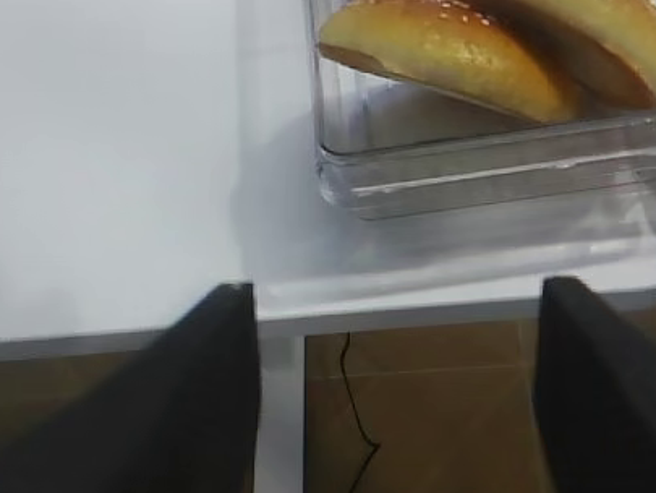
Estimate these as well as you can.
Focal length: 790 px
> From this vantage point, how far off is pixel (167, 420), in m? No need to be exact.
The camera is 0.08 m from pixel (167, 420).
> What distance separates pixel (392, 367) from the camera, in m? No need to be exact.
Close to 1.12 m.
> Tell me how far into the scene pixel (441, 420) sits, measured from the camera. Answer in m. No need to be exact.
Roughly 1.08 m.
